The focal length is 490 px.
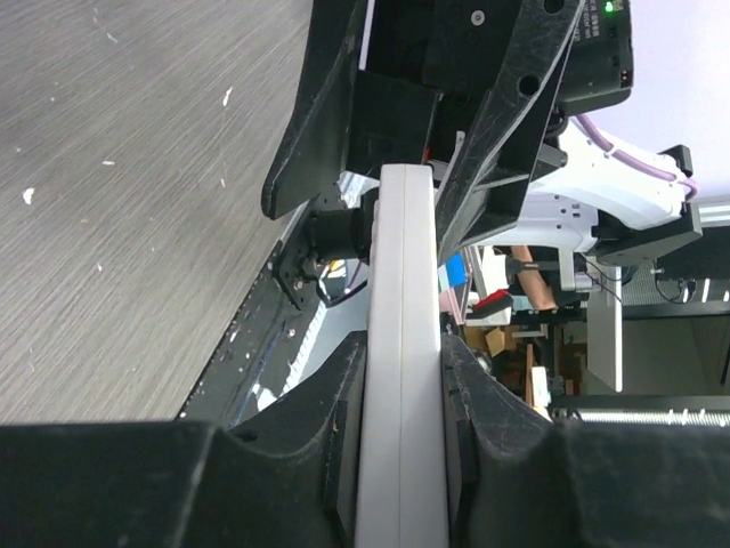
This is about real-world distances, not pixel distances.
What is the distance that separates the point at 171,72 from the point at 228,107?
73mm

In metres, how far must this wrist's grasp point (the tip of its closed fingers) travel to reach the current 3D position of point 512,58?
0.116

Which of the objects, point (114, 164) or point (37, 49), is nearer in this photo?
point (37, 49)

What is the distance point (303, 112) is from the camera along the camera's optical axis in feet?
0.632

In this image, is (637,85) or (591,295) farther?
(591,295)

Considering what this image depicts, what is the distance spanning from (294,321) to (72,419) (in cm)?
26.9

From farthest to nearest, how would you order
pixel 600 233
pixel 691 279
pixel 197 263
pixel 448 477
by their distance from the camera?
1. pixel 691 279
2. pixel 600 233
3. pixel 197 263
4. pixel 448 477

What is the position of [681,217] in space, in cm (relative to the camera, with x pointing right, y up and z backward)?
(30.4, 5.4, -44.5)

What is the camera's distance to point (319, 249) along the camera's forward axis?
1.983 ft

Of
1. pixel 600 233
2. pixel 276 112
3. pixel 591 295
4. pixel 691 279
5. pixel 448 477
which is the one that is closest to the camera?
pixel 448 477

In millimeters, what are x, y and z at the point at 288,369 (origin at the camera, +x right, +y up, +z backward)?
(-84, -106, -556)

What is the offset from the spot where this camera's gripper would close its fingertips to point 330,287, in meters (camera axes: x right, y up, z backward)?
(-0.054, 0.002, -0.496)

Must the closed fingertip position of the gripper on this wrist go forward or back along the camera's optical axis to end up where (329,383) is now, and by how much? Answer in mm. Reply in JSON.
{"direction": "back", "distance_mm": 45}

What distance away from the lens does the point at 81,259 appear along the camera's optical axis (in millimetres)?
346

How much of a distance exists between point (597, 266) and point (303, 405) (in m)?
1.043

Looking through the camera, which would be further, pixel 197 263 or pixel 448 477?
pixel 197 263

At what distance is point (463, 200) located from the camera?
0.176 meters

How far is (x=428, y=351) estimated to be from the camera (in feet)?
0.397

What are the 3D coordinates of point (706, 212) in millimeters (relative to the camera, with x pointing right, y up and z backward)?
(591, 106, -796)

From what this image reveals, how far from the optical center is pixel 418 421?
107 mm

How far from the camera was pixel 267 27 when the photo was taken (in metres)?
0.575

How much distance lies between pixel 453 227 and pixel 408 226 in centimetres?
3.3

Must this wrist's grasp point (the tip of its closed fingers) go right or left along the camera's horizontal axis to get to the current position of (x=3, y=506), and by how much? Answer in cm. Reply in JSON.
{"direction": "left", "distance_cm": 3.3}

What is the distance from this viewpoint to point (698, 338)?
4.264 meters

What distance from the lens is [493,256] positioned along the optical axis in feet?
5.196

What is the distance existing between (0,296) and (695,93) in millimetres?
833
